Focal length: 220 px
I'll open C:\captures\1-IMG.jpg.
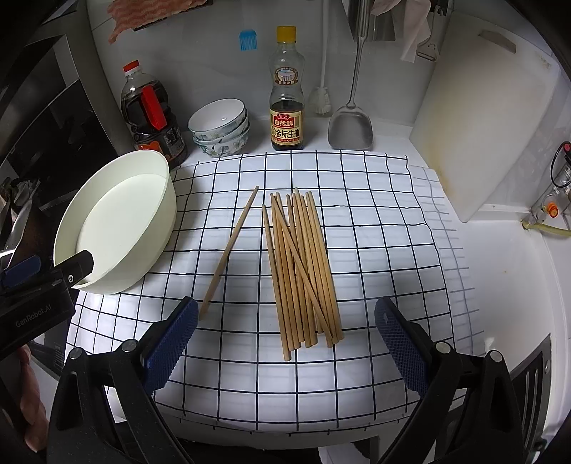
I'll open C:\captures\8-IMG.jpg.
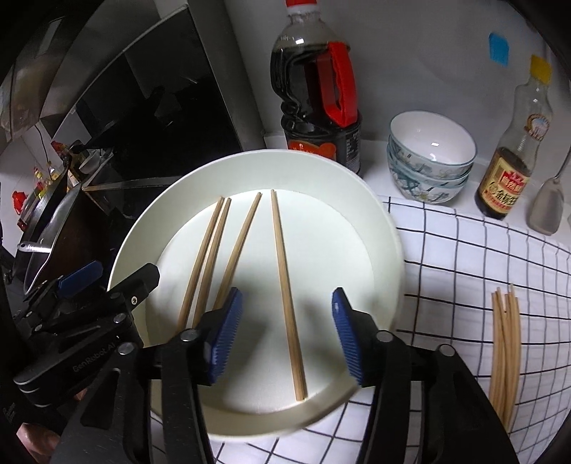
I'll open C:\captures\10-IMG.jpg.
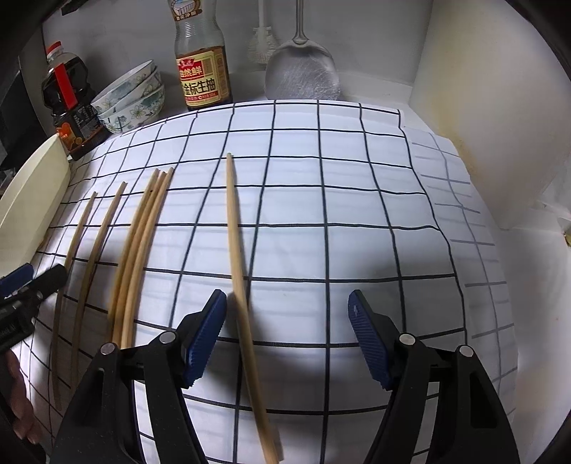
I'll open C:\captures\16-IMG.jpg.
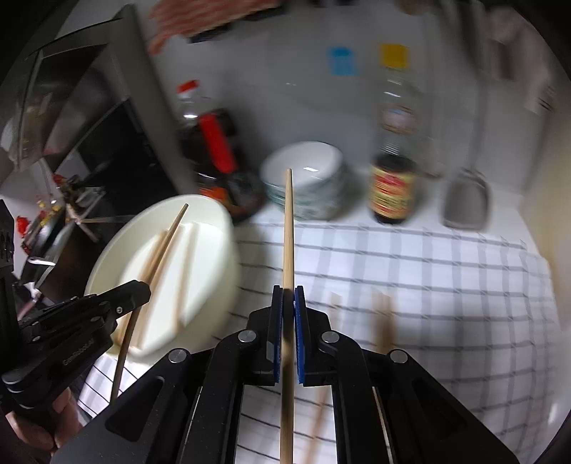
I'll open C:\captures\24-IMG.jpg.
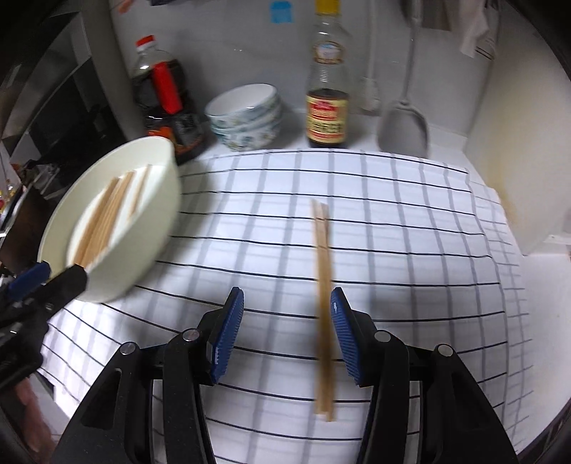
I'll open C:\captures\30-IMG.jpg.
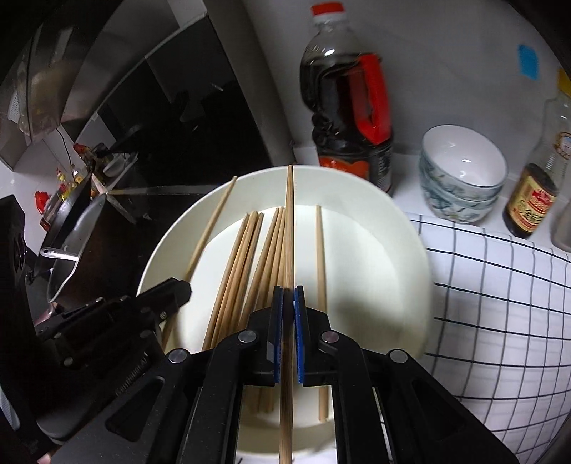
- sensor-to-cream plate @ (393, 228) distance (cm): 18.8
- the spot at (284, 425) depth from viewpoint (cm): 8.4
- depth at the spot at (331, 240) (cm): 24.4
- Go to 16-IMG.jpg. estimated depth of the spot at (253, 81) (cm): 28.3
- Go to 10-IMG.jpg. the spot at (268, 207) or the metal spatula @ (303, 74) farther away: metal spatula @ (303, 74)
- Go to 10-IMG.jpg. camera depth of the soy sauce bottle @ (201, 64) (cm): 18.0
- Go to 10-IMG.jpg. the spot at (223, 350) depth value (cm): 11.0
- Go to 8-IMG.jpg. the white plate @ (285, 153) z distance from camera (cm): 23.5
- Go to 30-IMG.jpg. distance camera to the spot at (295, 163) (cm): 37.3
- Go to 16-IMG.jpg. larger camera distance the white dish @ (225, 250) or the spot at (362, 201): spot at (362, 201)
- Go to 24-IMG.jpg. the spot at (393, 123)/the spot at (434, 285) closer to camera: spot at (434, 285)
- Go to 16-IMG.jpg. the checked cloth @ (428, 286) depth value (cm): 23.4
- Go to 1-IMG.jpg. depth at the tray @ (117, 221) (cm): 32.4
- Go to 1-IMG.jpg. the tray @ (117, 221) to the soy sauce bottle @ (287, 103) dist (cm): 38.2
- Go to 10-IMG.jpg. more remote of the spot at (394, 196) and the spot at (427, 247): spot at (394, 196)
